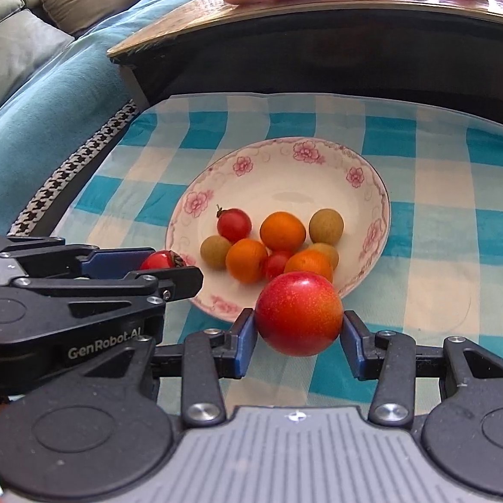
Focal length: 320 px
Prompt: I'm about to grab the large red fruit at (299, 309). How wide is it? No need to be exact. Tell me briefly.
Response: The large red fruit at (299, 309): about 4 cm.

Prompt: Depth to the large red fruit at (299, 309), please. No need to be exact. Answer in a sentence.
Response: The camera is 12 cm from the large red fruit at (299, 309).

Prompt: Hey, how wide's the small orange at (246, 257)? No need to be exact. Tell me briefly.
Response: About 3 cm across.

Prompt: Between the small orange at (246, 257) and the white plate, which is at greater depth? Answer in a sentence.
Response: The white plate is the more distant one.

